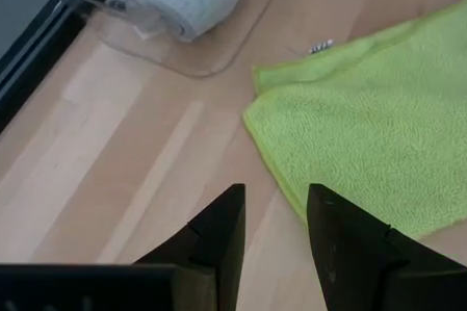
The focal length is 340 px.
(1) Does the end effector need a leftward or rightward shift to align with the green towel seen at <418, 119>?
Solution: right
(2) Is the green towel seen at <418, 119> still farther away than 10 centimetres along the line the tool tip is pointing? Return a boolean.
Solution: True
